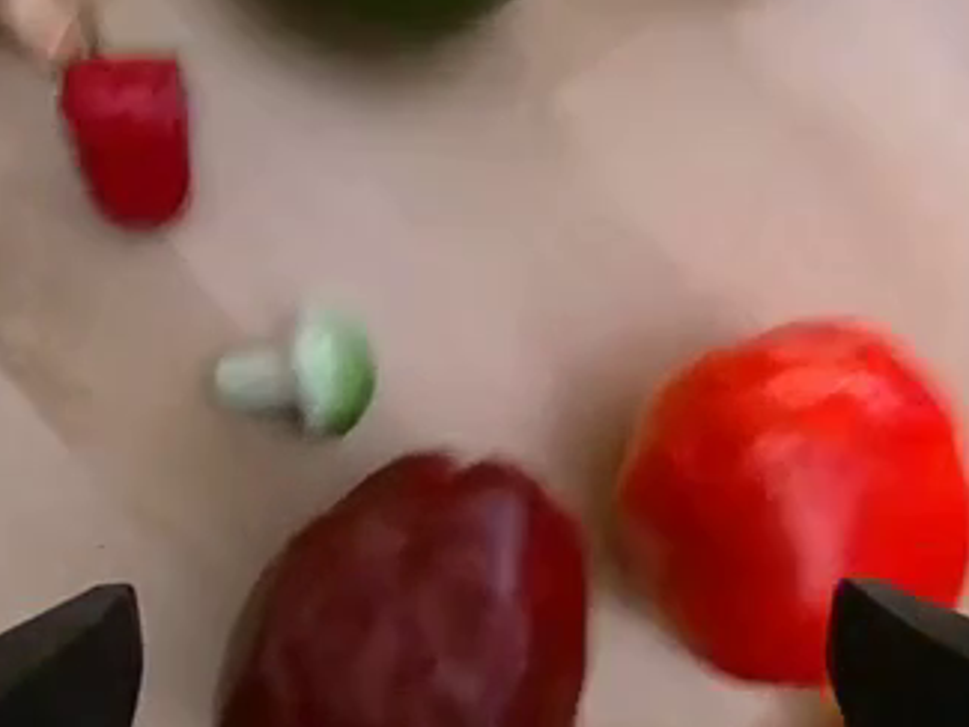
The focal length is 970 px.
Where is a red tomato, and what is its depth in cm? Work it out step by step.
Location: (794, 496)
Endpoints: (651, 594), (949, 402)
Apparent size = sqrt((949 - 651)^2 + (594 - 402)^2) = 354 px
Physical size ≈ 7.5 cm
Depth = focal length * physical size / apparent size = 970 * 7.5 / 354 = 20.6 cm
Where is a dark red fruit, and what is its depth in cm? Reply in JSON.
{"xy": [406, 659], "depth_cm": 17.6}
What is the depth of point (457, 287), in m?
0.239
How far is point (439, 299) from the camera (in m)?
0.238
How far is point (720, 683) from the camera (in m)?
0.256
